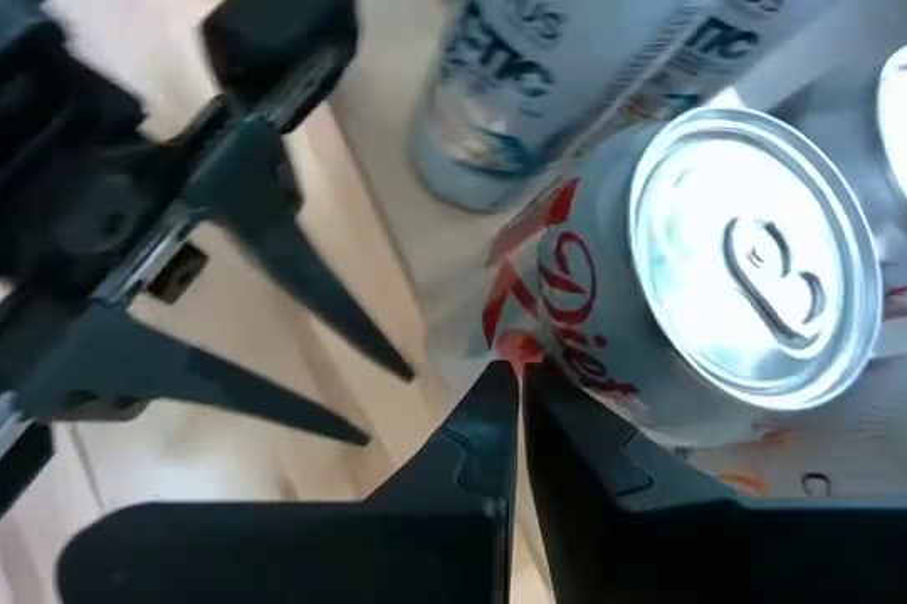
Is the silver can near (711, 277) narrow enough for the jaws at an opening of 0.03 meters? No
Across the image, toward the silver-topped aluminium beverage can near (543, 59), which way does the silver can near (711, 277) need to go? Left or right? Left
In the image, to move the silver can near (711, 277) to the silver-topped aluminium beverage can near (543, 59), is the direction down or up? Up
